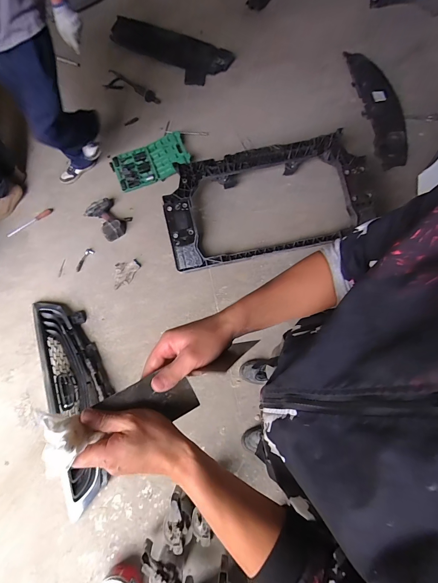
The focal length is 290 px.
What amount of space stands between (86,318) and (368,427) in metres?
1.510

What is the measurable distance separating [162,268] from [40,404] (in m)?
0.915

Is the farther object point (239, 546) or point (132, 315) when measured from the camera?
point (132, 315)

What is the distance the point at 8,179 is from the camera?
1.697 m

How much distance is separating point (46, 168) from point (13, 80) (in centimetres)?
68.7

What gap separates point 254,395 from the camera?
4.379 feet

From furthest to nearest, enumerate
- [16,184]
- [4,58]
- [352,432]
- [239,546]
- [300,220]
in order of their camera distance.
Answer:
[16,184] > [300,220] > [4,58] > [239,546] > [352,432]

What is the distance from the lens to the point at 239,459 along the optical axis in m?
1.249

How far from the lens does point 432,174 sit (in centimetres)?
139.3

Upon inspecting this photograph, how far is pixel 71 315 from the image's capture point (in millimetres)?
1500

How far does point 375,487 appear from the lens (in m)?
0.225

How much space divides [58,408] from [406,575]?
55.48 inches

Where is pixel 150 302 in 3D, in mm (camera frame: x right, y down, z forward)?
(-362, 56, 1486)

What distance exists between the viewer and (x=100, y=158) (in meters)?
1.797

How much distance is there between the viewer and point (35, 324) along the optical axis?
144.1 cm

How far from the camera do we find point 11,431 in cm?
131.1

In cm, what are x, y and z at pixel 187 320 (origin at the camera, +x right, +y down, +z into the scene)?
(-16.9, 15.7, 151.4)

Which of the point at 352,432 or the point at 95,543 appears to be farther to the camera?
the point at 95,543

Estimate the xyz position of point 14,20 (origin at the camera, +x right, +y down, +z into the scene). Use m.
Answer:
(-0.742, -0.984, 1.033)

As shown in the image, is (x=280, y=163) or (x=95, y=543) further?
(x=280, y=163)

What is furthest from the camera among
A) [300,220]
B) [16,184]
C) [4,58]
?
[16,184]

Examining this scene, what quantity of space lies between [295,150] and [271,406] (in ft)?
5.051

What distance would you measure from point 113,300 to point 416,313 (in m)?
1.491
